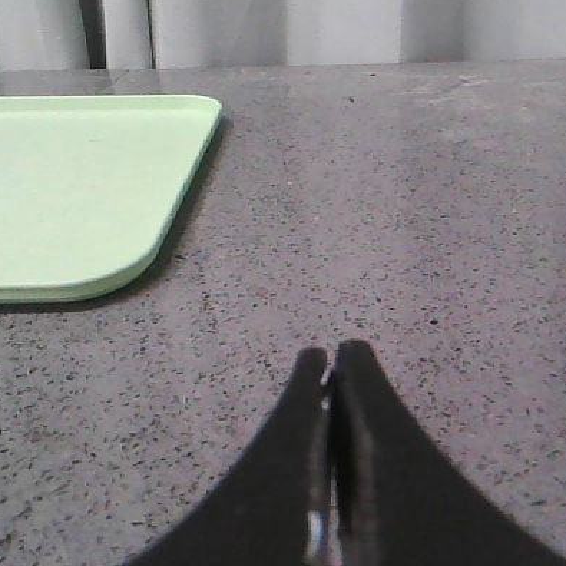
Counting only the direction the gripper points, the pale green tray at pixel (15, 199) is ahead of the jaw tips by 26.5 centimetres.
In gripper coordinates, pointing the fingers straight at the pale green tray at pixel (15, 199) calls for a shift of 17.8 centimetres left and 6.2 centimetres down.
